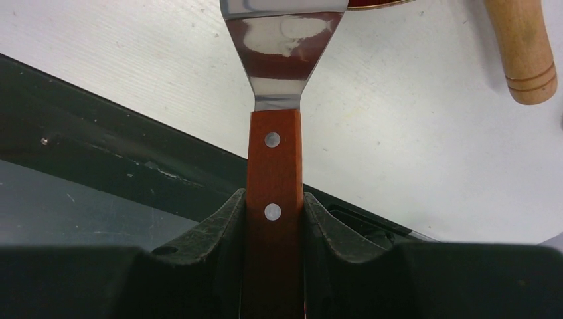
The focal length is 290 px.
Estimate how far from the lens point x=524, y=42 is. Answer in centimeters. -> 20.1 cm
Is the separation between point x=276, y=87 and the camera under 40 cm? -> Yes
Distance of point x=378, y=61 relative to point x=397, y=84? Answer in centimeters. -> 3.1 cm
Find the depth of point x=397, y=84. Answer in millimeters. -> 265 mm
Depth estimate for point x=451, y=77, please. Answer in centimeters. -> 26.1 cm
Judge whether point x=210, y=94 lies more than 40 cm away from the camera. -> No
